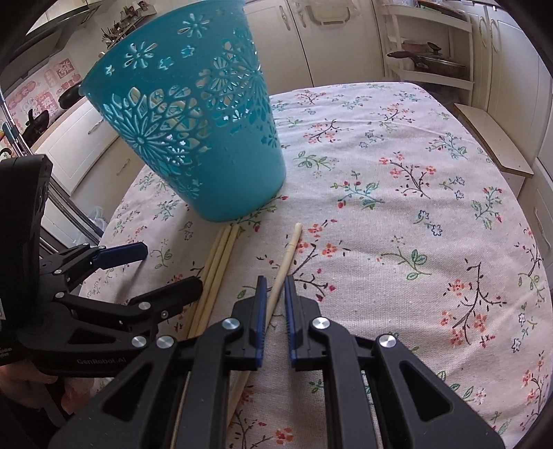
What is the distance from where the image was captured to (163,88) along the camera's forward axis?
0.078 metres

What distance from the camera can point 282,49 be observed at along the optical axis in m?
0.717

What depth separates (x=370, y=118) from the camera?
0.679ft

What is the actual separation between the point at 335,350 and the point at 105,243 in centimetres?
30.7

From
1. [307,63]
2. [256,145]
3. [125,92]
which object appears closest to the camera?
[125,92]

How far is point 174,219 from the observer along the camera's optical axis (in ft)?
0.668

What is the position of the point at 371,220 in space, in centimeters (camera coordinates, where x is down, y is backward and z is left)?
(-0.7, -13.6, -6.5)

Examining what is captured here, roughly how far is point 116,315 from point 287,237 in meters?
0.119

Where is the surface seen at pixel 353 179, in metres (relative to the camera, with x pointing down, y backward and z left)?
(-0.043, -0.162, -0.063)

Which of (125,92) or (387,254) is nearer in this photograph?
(125,92)

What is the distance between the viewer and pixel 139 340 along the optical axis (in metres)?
0.069

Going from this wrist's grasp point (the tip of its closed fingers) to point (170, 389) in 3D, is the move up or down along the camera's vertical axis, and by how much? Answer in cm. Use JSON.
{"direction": "down", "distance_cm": 1.7}

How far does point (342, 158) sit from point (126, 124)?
17.4 centimetres

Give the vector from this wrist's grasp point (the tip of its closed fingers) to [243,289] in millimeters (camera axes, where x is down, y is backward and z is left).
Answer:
(2, -7, 23)

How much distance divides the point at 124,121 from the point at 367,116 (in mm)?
244

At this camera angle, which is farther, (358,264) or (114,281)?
(114,281)

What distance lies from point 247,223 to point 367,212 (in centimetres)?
9.2

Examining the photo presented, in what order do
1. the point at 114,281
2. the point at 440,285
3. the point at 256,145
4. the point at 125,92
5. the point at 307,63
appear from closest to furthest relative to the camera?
the point at 125,92, the point at 440,285, the point at 256,145, the point at 114,281, the point at 307,63

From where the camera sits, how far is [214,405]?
41mm

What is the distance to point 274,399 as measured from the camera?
8.8 centimetres

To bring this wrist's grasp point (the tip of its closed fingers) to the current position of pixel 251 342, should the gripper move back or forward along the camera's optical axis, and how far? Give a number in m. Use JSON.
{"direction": "back", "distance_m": 0.056}

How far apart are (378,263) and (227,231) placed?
0.114m

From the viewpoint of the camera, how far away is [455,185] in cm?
12.6

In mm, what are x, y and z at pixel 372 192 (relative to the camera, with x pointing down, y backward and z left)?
(-30, -149, -73)

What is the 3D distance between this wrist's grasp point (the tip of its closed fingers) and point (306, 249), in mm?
33

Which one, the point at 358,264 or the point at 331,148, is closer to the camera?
the point at 358,264

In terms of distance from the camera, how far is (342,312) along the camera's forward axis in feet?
0.355
